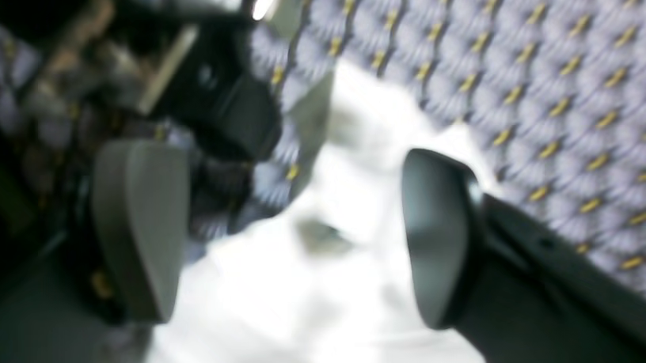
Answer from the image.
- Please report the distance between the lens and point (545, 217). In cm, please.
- The camera is 25.5 centimeters from point (545, 217).
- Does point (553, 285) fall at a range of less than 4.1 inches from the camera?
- Yep.
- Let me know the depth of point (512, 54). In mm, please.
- Somewhere near 274 millimeters.
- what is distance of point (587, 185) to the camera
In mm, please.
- About 260 millimeters from the camera.
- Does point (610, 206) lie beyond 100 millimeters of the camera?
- Yep.
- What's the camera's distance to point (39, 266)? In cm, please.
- Around 6.6 centimeters.
